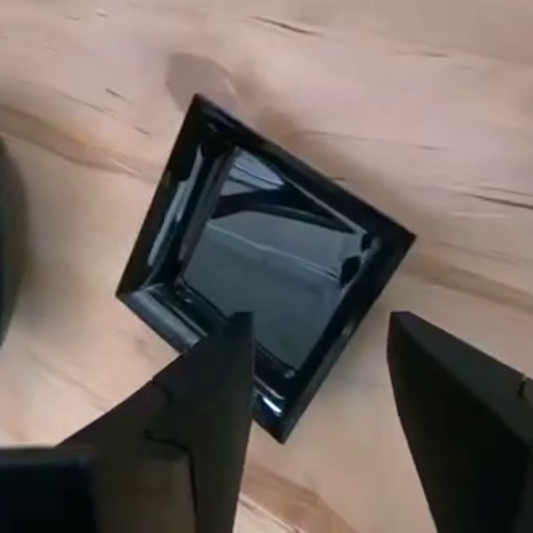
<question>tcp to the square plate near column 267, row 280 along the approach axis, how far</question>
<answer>2.8 cm</answer>
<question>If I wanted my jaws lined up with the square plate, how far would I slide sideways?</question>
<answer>left by 1.3 cm</answer>
